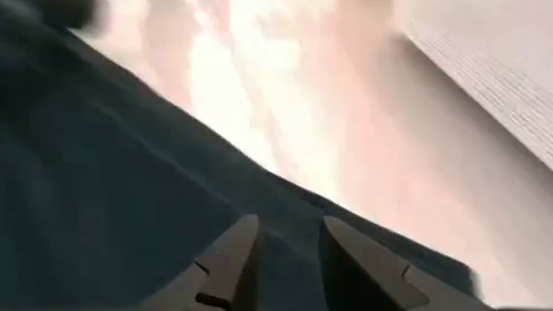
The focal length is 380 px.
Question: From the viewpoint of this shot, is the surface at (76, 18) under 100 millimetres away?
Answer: No

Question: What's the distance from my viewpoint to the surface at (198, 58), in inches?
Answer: Around 15.6 inches

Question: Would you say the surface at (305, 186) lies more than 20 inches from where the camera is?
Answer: No

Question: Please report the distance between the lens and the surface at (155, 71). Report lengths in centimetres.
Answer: Around 37.8 centimetres

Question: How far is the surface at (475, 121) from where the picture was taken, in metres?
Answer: Around 0.325 metres

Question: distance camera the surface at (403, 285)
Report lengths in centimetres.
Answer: Around 6.6 centimetres

